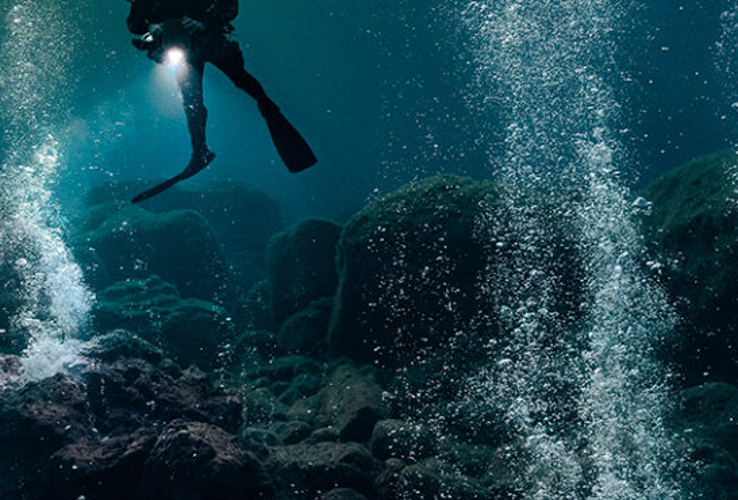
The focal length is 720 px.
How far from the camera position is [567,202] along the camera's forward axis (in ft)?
31.9

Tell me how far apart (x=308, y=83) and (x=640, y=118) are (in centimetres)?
3151

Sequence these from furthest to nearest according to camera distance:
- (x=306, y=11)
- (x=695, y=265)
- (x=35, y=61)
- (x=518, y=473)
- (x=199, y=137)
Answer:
(x=35, y=61)
(x=306, y=11)
(x=695, y=265)
(x=518, y=473)
(x=199, y=137)

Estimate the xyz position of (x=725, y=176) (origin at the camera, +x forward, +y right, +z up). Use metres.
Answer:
(8.67, 4.34, 0.89)

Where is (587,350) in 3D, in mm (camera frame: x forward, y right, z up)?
(8310, 2573, -1190)

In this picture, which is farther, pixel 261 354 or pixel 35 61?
pixel 35 61

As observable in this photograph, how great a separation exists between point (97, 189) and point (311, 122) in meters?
31.5

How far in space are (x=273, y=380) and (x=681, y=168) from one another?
20.7 ft

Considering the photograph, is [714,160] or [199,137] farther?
[714,160]

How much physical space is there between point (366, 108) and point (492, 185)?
47703mm

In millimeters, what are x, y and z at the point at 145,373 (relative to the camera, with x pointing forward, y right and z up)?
(6990, -2160, -1208)

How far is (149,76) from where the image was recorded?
196 feet

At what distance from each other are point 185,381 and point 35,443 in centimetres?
168

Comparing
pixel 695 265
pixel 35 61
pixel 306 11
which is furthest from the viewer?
pixel 35 61

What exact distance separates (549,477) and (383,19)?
4812 centimetres

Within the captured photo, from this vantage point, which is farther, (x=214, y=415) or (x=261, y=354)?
(x=261, y=354)

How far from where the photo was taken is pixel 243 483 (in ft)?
18.9

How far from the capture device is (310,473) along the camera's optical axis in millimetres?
6542

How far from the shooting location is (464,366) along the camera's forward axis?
8.43 metres

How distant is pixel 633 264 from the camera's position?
890 centimetres

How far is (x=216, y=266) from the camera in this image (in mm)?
18132

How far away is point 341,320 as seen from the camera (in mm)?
9921

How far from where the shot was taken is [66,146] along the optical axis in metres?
78.0
